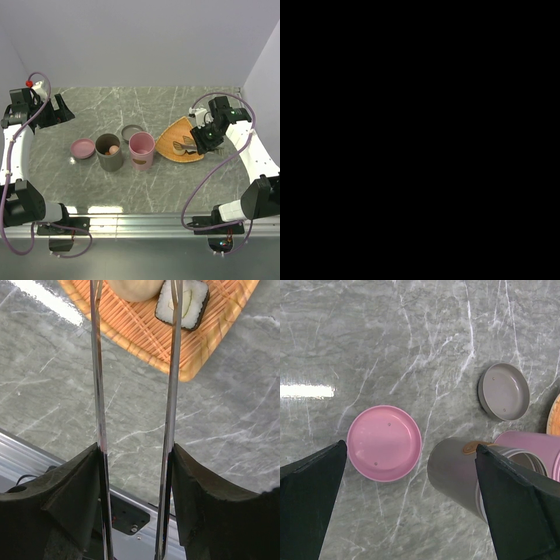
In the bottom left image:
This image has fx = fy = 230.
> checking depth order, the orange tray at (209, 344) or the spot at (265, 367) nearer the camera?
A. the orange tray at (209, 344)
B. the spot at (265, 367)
A.
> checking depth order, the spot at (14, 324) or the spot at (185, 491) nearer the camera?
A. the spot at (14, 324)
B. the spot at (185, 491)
B.
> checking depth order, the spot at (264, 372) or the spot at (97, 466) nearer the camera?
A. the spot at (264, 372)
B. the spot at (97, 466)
B.
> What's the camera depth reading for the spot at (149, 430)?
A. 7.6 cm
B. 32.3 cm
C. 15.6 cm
B.
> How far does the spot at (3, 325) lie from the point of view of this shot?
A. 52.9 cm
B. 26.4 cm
B.
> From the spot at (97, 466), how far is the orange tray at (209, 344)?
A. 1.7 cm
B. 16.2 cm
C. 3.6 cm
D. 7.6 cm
B.
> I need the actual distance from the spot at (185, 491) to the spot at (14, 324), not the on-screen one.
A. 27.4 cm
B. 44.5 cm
A.
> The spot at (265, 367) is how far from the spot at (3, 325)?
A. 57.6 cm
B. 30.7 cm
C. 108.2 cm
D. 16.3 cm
B.
